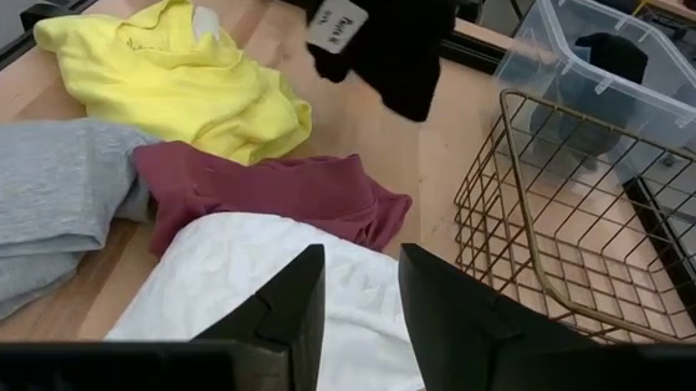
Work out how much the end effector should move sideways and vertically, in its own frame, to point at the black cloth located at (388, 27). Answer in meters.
right 0.038, up 0.065

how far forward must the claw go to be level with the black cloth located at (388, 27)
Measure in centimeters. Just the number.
22.6

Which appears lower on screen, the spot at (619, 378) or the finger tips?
the spot at (619, 378)

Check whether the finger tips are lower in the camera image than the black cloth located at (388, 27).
yes

